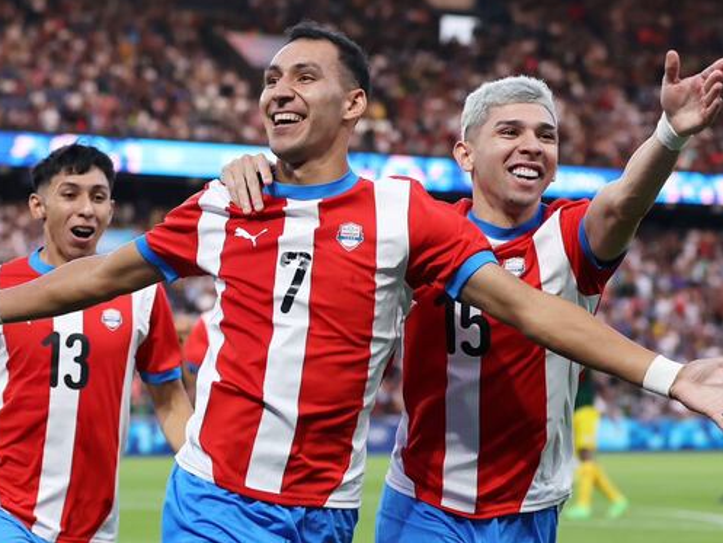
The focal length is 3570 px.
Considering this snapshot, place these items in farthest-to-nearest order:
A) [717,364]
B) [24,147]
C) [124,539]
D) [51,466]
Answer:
[24,147] → [124,539] → [51,466] → [717,364]

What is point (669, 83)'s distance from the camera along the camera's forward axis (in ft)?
37.0

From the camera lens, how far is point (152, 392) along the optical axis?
50.5ft

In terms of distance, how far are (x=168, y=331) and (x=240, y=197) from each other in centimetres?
436

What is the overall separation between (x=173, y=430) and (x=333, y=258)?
4.22 metres

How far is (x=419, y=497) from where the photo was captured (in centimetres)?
1217

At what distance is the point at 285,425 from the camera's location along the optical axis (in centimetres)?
1111

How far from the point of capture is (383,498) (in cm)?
1263

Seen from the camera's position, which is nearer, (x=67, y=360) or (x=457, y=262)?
(x=457, y=262)

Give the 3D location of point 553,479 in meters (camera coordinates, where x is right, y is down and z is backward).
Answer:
(0.67, 0.72, -12.40)

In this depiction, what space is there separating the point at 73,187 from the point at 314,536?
4.37 m

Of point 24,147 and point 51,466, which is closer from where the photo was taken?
point 51,466

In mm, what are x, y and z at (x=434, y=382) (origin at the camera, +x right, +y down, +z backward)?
(248, 377, -12194)

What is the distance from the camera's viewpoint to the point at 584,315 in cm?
1077

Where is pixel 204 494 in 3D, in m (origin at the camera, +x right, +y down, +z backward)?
(-0.49, 0.70, -11.15)

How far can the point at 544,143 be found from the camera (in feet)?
40.6

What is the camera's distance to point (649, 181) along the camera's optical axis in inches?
444

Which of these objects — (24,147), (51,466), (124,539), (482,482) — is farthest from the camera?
(24,147)

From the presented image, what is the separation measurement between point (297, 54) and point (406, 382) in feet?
4.93

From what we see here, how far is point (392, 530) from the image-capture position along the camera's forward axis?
40.4ft

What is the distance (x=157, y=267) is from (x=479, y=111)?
158cm

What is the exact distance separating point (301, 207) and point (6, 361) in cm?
381

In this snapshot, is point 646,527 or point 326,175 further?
point 646,527
